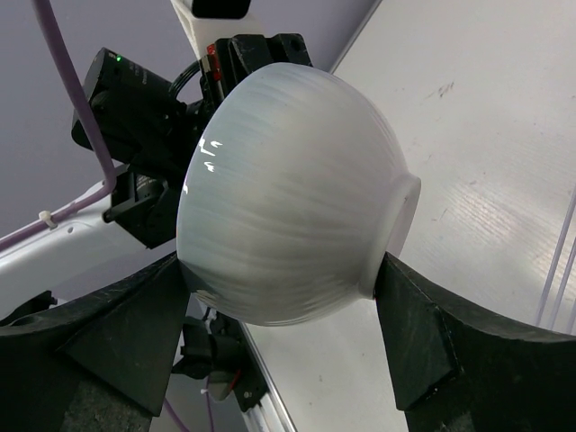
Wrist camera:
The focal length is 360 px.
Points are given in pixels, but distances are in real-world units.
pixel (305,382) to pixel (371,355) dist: 0.127 meters.
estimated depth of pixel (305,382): 0.544 meters.
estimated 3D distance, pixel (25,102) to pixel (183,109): 0.441 meters.
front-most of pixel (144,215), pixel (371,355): Pixel (144,215).
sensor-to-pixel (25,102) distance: 0.543 meters.
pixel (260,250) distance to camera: 0.118 meters.
